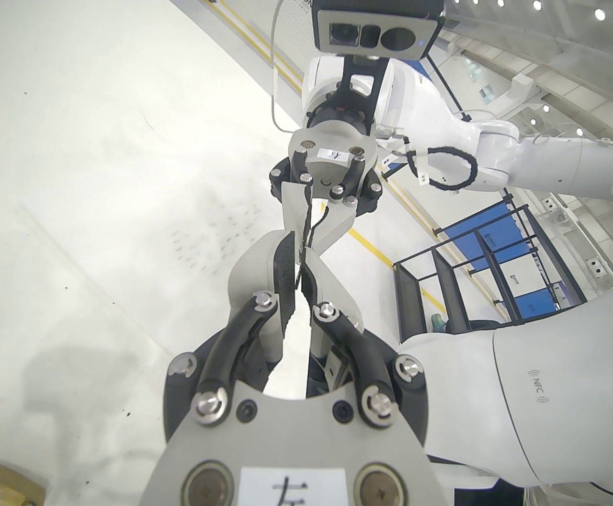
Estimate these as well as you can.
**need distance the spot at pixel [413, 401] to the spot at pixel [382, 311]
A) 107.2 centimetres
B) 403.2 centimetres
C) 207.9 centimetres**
C

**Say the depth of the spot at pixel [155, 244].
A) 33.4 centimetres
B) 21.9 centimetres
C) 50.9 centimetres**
B

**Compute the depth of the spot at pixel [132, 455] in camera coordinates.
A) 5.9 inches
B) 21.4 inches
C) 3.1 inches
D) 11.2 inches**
A

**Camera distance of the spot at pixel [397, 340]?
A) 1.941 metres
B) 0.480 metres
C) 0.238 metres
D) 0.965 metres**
A

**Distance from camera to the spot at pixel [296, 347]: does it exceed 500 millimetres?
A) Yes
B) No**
B

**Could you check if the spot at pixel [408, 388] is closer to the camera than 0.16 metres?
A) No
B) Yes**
B

